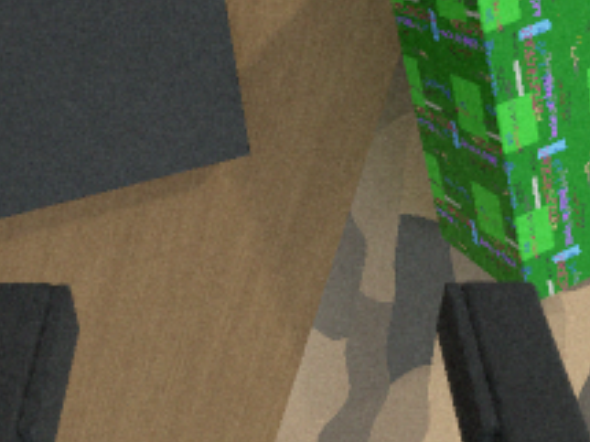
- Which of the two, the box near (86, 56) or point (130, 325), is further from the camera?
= point (130, 325)
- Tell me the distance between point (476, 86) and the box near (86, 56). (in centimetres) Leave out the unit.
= 16.9
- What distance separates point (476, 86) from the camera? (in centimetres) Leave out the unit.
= 33.9
